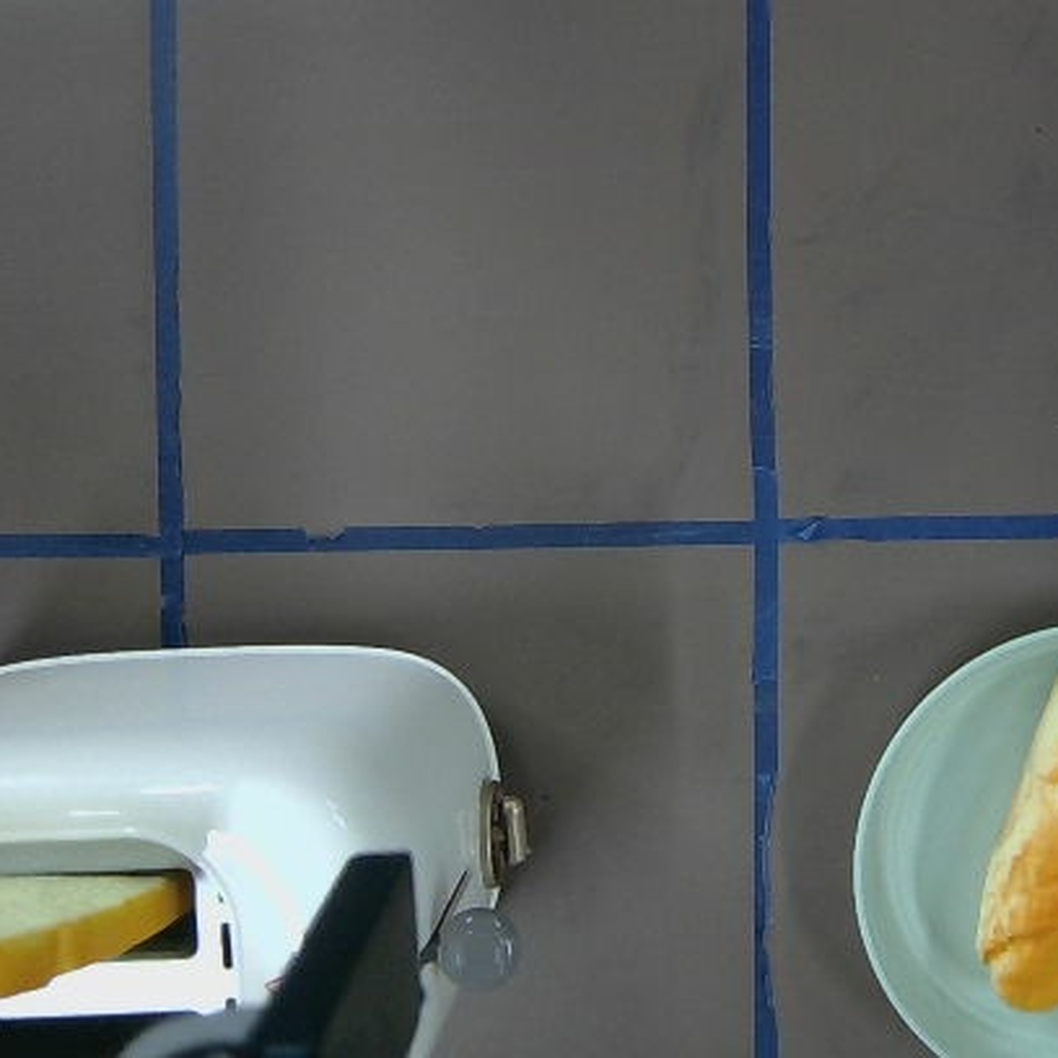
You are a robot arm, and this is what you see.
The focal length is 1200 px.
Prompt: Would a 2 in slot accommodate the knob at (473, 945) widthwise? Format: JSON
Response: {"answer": true}

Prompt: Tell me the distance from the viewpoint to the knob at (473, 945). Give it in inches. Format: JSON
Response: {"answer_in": 14.0}

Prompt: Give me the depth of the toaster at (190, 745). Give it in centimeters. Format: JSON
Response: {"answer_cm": 36.0}

